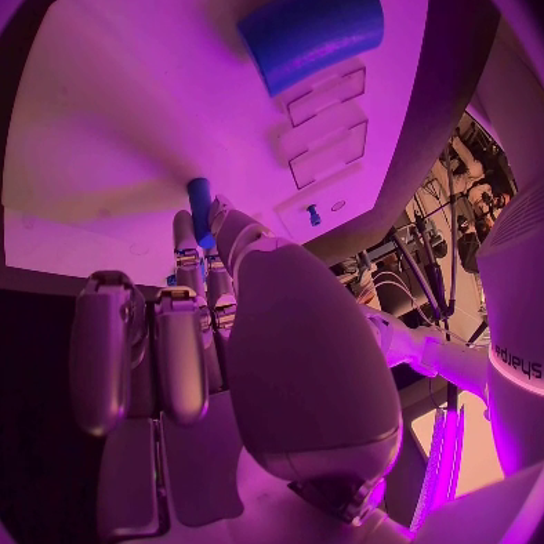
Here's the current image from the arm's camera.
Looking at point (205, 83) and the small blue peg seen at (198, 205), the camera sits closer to point (205, 83).
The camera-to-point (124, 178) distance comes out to ninety-eight millimetres.
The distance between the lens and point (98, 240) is one hundred twenty-eight millimetres.
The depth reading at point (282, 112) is one hundred eleven millimetres.
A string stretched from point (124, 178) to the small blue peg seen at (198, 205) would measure fifty-seven millimetres.
